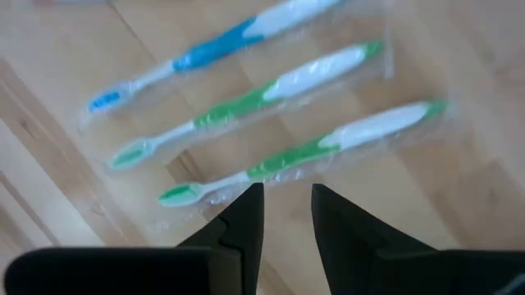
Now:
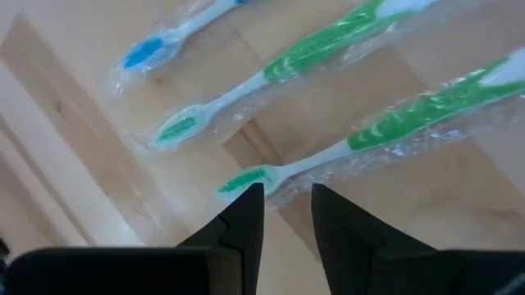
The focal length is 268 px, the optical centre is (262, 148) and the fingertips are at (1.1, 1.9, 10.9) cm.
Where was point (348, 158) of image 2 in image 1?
[247, 181]
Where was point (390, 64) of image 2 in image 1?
[276, 125]
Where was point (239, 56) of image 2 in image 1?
[178, 106]
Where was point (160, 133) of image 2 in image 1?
[116, 157]
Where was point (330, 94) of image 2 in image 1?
[238, 140]
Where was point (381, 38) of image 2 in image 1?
[270, 110]
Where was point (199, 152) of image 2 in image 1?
[146, 171]
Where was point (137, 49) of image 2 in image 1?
[102, 100]
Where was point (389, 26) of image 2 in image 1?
[278, 103]
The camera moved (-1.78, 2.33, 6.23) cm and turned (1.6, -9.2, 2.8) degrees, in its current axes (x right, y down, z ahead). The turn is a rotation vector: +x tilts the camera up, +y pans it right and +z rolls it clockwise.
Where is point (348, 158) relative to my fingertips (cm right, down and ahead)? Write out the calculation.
In image 1: (247, 181)
Lens distortion: small
Corrected for the turn = (247, 181) rotated by (-1.6, 9.2, -2.8) degrees = (292, 188)
Disparity in x = 292 - 348 = -56 px
Pixels from centre = 292 - 262 = 30 px
Depth = (focal length × move right - pixels from centre × move ahead) / disparity = (268 × (-1.78) - 30 × 6.23) / (-56) = (-477.04 - 186.9) / (-56) = -663.94 / (-56) = 11.9 cm
Right of the camera = (x - centre x) × depth / focal length = (348 - 262) × 11.9 / 268 = 3.8 cm
Down from the camera = (y - centre y) × depth / focal length = (158 - 148) × 11.9 / 268 = 0.4 cm
From the fingertips = (right, down, depth) - fingertips = (3.8, 0.4, 11.9) - (1.1, 1.9, 10.9) = (2.7, -1.5, 1.0) cm
Is that point where the fingertips would close? maybe
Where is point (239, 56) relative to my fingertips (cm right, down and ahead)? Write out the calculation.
In image 1: (178, 106)
Lens distortion: small
Corrected for the turn = (178, 106) rotated by (-1.6, 9.2, -2.8) degrees = (222, 118)
Disparity in y = 118 - 56 = 62 px
Pixels from centre = 118 - 148 = -30 px
Depth = (focal length × move down - pixels from centre × move ahead) / disparity = (268 × 2.33 - (-30) × 6.23) / 62 = (624.44 - (-186.9)) / 62 = 811.34 / 62 = 13.1 cm
Right of the camera = (x - centre x) × depth / focal length = (239 - 262) × 13.1 / 268 = -1.1 cm
Down from the camera = (y - centre y) × depth / focal length = (56 - 148) × 13.1 / 268 = -4.5 cm
From the fingertips = (right, down, depth) - fingertips = (-1.1, -4.5, 13.1) - (1.1, 1.9, 10.9) = (-2.2, -6.4, 2.2) cm
Is that point where the fingertips would close? no
